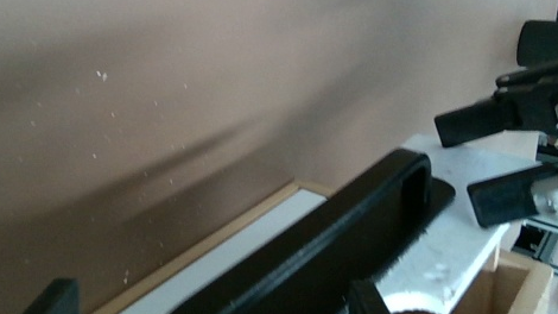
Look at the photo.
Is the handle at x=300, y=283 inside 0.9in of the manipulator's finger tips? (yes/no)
No.
